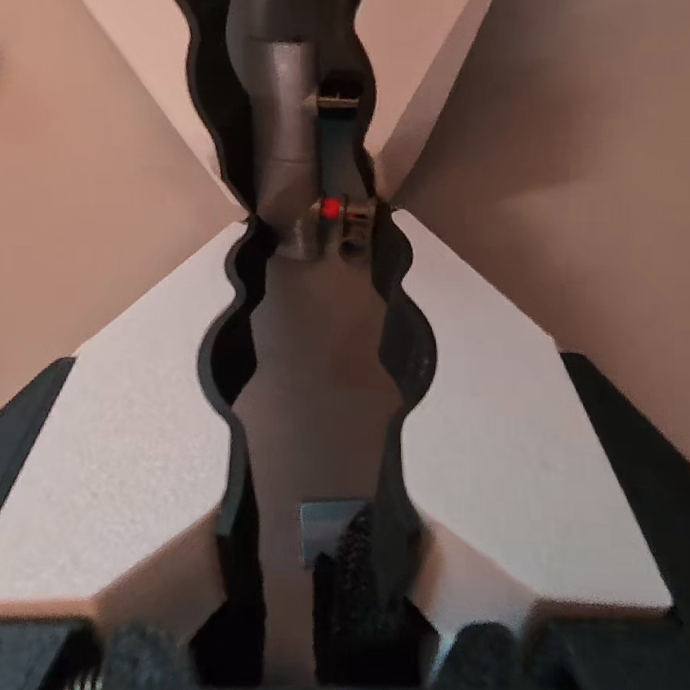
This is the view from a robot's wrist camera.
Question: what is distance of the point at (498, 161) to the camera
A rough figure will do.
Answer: 15 centimetres

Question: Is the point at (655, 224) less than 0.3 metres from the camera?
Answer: yes

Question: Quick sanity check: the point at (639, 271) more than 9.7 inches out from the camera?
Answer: no

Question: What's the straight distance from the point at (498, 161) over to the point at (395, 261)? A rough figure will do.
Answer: 5 centimetres

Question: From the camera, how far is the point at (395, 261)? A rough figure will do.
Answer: 12 centimetres

